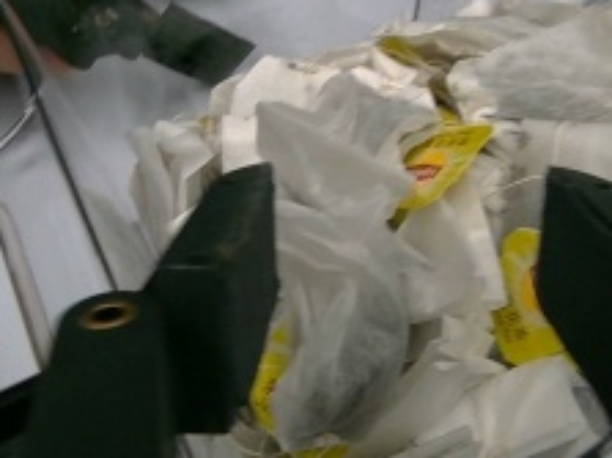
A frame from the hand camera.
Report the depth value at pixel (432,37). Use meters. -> Roughly 0.174 m from the viewpoint.
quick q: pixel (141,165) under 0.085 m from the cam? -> no
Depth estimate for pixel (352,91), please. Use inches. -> I'd say 5.9 in.
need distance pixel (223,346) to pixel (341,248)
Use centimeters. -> 4.7 cm
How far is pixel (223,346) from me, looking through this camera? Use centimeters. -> 7.4 cm from the camera.
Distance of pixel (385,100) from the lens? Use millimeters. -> It's about 153 mm away.
